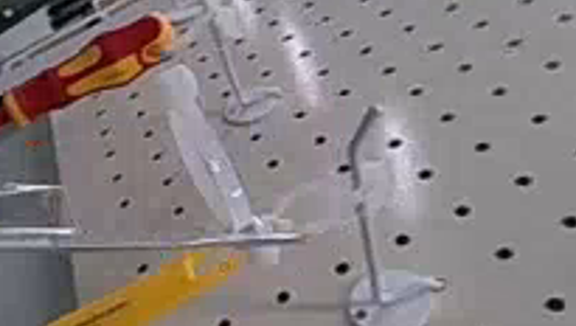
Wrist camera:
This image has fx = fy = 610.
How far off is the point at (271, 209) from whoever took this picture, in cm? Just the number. 31.5
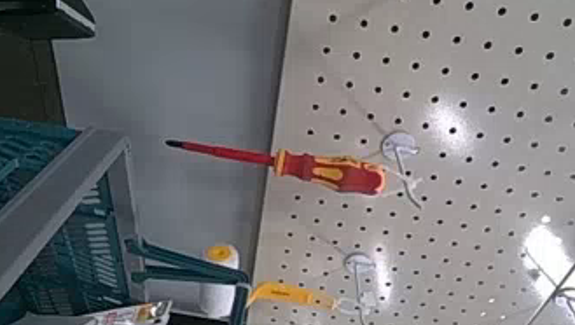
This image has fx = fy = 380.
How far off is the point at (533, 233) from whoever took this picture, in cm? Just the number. 45.2
